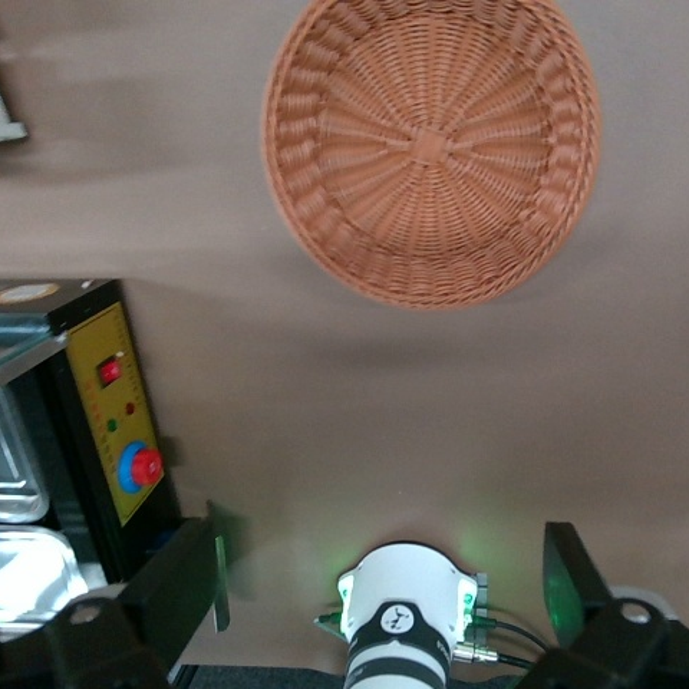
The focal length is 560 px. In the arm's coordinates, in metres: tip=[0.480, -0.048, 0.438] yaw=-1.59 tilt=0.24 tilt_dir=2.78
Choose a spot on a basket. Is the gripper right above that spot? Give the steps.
Basket: pixel (431, 144)
Where the gripper would land: (444, 243)
Offset right in the image ≈ -0.013 m
Offset up in the image ≈ 0.094 m
Image right, in the arm's axes = (cos(yaw), sin(yaw)) = (cos(-1.59), sin(-1.59)) = (-0.019, -1.000)
Image up, in the arm's axes = (-sin(yaw), cos(yaw)) = (1.000, -0.019)
Move = offset right · image right + offset up · image up = -0.013 · (-0.019, -1.000) + 0.094 · (1.000, -0.019) = (0.094, 0.011) m
New position = tip + move = (0.480, -0.048) + (0.094, 0.011) = (0.574, -0.037) m
Distance to move = √(0.094² + 0.011²) = 0.095 m
Lined up (within 0.02 m)? 0.095 ≥ 0.02, so no
